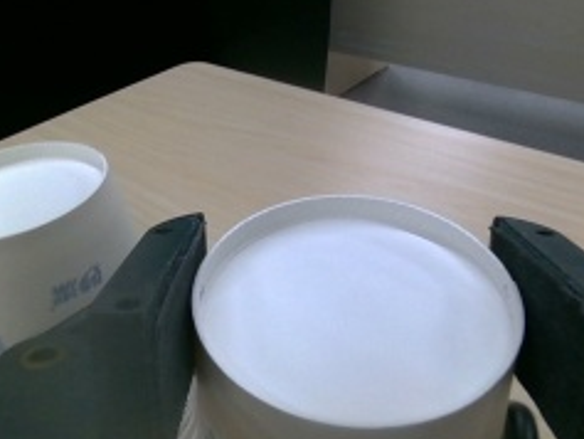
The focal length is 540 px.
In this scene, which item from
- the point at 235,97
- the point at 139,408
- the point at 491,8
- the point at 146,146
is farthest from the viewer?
the point at 491,8

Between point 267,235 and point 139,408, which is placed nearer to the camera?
point 139,408

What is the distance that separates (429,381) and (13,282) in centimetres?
10.8

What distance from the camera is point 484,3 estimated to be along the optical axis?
4.701ft

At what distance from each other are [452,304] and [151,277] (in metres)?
0.047

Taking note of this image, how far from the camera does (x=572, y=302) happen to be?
73 millimetres

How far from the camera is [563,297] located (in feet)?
0.248

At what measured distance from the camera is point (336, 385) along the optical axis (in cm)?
7.3

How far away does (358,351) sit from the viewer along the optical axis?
78 millimetres

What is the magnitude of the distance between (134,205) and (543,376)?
361 mm

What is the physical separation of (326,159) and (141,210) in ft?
0.504

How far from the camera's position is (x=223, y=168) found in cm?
43.9

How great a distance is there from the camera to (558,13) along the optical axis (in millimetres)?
1333

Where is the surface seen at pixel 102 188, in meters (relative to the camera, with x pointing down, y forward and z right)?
(-0.008, 0.147, -0.052)

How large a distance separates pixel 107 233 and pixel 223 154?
316mm

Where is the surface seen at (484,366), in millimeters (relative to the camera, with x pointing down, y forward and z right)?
(21, 75, 27)

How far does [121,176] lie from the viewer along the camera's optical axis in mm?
439

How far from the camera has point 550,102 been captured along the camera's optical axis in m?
1.476

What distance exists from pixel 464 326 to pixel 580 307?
0.66 inches

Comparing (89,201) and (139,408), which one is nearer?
(139,408)

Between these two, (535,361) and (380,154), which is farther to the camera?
(380,154)

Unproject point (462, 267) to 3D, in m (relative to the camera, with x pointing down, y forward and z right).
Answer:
(0.008, 0.092, 0.030)

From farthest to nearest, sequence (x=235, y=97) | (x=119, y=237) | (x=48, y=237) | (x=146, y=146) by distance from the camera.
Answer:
(x=235, y=97)
(x=146, y=146)
(x=119, y=237)
(x=48, y=237)
